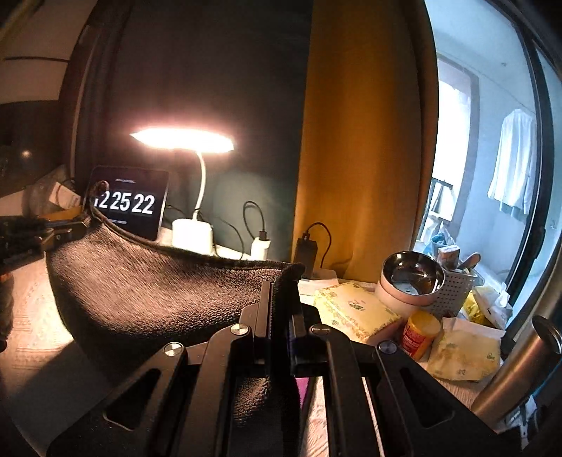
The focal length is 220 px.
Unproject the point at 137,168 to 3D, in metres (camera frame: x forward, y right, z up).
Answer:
(0.448, -0.357, 0.156)

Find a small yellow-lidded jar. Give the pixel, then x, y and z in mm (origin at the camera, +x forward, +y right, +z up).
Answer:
[420,334], at (231, 199, -147)

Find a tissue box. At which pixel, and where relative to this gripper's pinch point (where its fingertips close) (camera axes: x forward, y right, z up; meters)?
(355, 309), offset (0.158, 0.110, -0.080)

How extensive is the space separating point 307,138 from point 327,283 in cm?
28.3

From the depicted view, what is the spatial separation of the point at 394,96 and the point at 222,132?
0.341 metres

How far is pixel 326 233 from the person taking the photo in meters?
0.431

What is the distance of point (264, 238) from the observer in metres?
0.405

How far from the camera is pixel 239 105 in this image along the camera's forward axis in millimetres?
378

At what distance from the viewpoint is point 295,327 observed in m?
0.080

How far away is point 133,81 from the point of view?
0.382 m

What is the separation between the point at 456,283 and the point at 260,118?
491 mm

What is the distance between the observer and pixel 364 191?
1.206 feet

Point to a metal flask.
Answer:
(520, 369)

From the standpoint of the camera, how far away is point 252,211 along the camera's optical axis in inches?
17.64

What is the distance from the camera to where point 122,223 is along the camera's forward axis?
1.393 ft

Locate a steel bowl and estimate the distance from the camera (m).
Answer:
(413, 274), 0.328 m

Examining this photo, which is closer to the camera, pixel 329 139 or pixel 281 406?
pixel 281 406

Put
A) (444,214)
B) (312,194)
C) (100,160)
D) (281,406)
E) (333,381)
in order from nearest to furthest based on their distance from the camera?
1. (333,381)
2. (281,406)
3. (312,194)
4. (100,160)
5. (444,214)

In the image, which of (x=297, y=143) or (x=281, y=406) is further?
(x=297, y=143)

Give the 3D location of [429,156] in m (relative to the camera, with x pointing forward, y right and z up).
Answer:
(0.316, 0.281, 0.137)

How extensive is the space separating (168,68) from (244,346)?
591 millimetres
